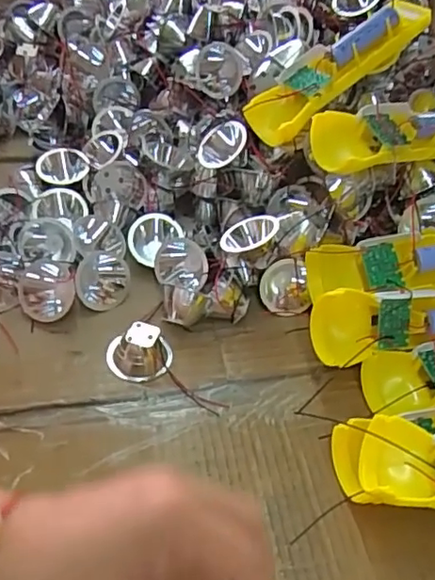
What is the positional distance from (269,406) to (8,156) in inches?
13.70

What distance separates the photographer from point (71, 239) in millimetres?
460

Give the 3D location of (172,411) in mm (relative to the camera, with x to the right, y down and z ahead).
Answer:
(-29, 81, 384)

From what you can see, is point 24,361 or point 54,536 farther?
point 24,361

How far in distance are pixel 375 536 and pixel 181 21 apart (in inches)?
17.68

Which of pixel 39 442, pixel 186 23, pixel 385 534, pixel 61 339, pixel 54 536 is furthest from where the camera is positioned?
pixel 186 23

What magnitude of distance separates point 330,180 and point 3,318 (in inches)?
10.15

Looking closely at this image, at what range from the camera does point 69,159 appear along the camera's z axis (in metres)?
0.495

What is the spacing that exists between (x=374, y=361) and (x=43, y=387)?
0.720 feet

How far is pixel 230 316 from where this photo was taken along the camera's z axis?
0.428 metres

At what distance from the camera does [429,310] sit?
38.6 centimetres

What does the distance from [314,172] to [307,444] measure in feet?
0.683

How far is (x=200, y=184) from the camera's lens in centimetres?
48.9

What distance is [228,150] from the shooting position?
459 millimetres

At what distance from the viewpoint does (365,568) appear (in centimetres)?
31.6

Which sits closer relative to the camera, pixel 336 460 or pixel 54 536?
pixel 54 536

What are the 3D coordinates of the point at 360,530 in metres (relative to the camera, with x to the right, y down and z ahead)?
(0.082, 0.139, 0.330)

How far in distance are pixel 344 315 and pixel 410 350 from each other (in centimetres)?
5.1

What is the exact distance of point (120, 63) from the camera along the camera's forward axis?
54.0 centimetres

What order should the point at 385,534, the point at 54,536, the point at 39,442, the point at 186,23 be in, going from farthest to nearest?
the point at 186,23 > the point at 39,442 > the point at 385,534 > the point at 54,536

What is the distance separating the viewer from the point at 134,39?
1.847 feet

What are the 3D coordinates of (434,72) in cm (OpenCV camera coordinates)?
(17.7, -17.6, 48.6)

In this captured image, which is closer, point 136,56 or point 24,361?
point 24,361
